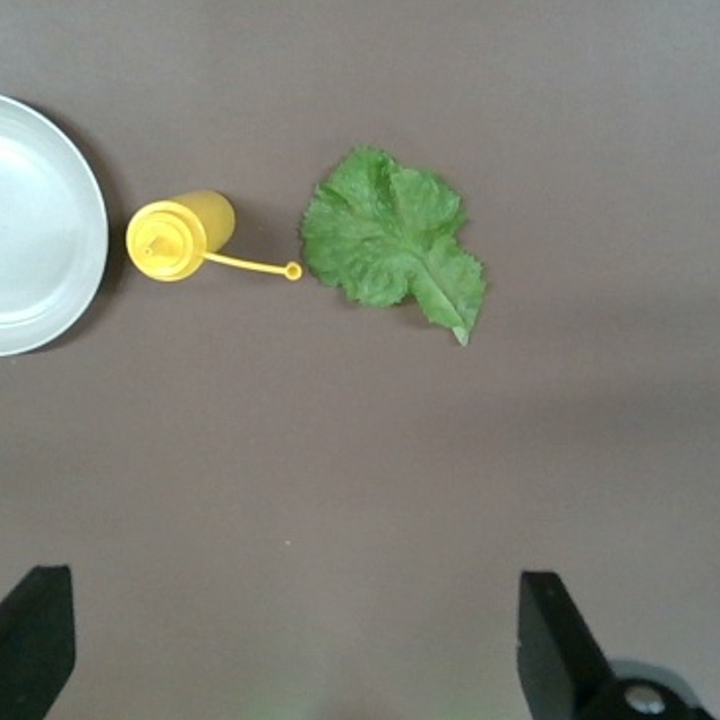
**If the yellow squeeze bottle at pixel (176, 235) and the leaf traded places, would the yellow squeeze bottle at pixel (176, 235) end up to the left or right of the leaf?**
right

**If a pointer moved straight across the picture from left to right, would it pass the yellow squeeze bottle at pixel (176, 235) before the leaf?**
yes

